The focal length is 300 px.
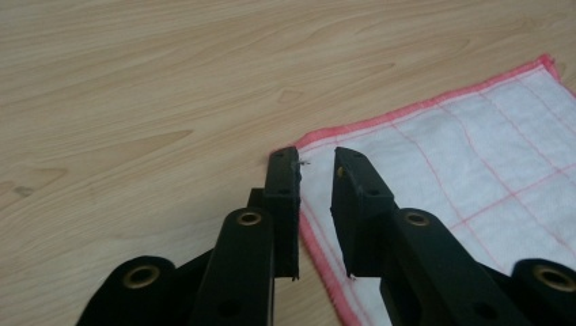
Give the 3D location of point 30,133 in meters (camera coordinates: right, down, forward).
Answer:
(-0.154, -0.018, 0.175)

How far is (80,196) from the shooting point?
157 millimetres

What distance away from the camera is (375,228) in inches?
3.10

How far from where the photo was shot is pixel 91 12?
24.4 centimetres

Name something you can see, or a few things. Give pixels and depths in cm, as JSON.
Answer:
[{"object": "cloth", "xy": [462, 169], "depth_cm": 19.6}]

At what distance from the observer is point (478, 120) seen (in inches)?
8.80

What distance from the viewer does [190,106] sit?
0.199m

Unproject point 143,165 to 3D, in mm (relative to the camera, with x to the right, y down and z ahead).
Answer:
(-85, 1, 172)

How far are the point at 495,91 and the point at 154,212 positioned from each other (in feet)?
0.896

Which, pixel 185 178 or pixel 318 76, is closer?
pixel 185 178

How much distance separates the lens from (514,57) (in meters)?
0.276

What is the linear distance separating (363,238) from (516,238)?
14.8cm

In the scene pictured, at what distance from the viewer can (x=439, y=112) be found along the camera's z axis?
0.223 metres

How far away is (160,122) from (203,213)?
71mm

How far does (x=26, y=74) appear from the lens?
20.0 cm

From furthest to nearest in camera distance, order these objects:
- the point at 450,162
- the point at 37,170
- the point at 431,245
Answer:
the point at 450,162
the point at 37,170
the point at 431,245

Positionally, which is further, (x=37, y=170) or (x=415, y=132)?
(x=415, y=132)

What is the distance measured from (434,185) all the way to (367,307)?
0.292 feet
